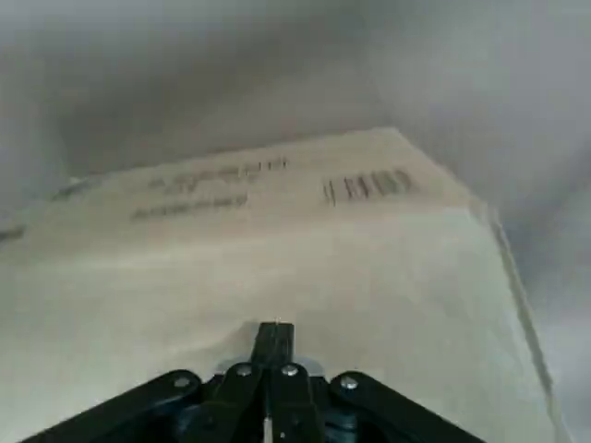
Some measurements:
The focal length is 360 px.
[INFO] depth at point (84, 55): 0.328 m.
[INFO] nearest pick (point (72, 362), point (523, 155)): Point (72, 362).
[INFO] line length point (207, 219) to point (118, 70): 0.245 m.
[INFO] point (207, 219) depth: 0.176 m.
